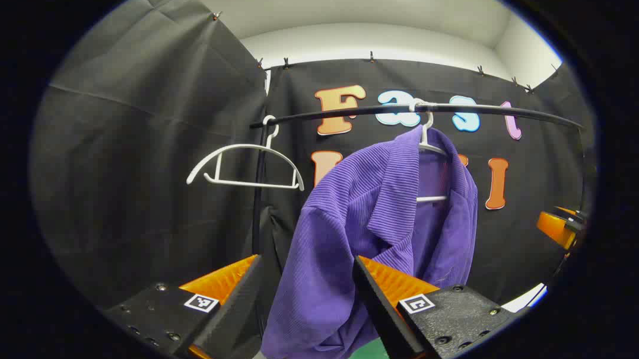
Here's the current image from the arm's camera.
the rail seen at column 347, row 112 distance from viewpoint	342 millimetres
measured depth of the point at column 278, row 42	1871 millimetres
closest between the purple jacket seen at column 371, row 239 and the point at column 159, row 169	the purple jacket seen at column 371, row 239
